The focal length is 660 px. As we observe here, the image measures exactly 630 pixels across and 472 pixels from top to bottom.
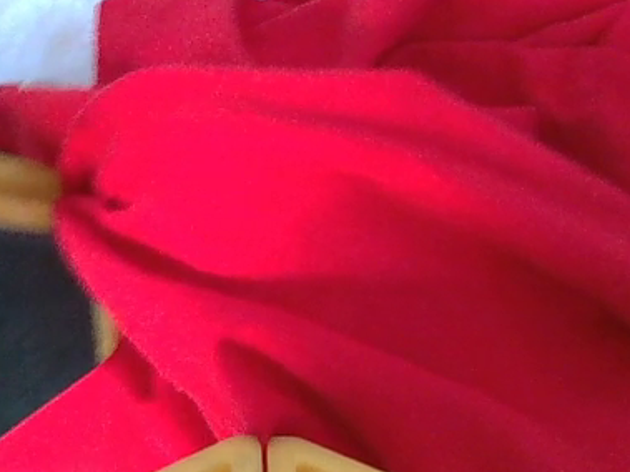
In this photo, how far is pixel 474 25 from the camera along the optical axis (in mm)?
245

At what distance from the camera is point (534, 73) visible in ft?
0.74

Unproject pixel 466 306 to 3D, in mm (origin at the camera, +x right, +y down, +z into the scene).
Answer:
(29, 14, 129)

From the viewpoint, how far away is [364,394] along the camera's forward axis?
0.11 meters

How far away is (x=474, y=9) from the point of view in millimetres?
244

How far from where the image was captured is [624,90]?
0.21m

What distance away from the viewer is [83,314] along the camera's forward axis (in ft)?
0.53

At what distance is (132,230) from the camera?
0.456ft

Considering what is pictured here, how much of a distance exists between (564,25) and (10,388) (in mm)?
209

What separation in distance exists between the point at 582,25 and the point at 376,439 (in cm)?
17.9

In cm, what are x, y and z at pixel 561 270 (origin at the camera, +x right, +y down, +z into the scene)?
(4.9, 0.7, 13.5)

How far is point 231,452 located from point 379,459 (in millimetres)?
33

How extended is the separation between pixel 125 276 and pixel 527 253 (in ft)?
0.27

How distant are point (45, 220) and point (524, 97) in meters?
0.16

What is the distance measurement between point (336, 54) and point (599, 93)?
8.9cm

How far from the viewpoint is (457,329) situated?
0.13 metres

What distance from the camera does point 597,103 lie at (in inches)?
8.32

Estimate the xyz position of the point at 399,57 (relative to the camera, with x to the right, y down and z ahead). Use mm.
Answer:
(31, -66, 243)
